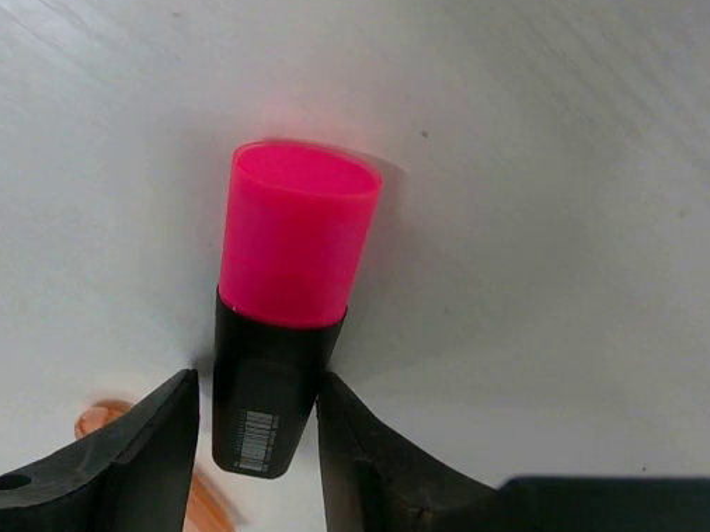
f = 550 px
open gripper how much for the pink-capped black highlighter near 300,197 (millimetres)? I'd estimate 26 mm.
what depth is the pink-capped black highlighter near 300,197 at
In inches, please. Roughly 3.6 in from the viewpoint.
